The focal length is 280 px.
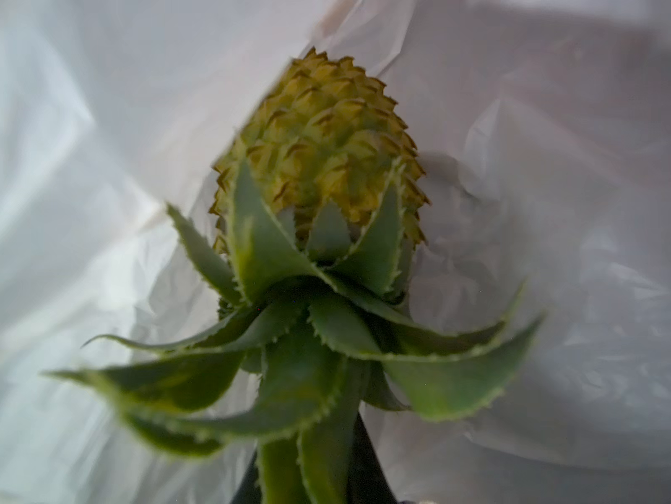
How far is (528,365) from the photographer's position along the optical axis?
0.488ft

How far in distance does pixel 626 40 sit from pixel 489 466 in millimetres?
234

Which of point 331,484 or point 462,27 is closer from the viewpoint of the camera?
point 331,484

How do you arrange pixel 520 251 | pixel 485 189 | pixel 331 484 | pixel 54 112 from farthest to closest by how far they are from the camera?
1. pixel 54 112
2. pixel 485 189
3. pixel 520 251
4. pixel 331 484

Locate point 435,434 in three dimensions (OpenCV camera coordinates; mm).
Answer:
(53, 91, 155)

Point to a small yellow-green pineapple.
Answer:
(319,143)

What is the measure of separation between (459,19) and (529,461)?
11.71 inches

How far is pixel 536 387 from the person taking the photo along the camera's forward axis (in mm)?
144

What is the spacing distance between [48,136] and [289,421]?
35.2 cm

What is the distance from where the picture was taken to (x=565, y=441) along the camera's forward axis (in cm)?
13.3

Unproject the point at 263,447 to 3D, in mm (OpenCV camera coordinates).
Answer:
(-16, 40, 59)

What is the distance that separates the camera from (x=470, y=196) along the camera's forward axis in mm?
193

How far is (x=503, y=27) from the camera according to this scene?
229 millimetres

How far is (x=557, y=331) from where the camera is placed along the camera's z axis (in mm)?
148

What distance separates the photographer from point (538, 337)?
151 mm

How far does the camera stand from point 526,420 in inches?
5.55

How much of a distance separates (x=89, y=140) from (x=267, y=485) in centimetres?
34.6

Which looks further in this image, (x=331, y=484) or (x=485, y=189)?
(x=485, y=189)
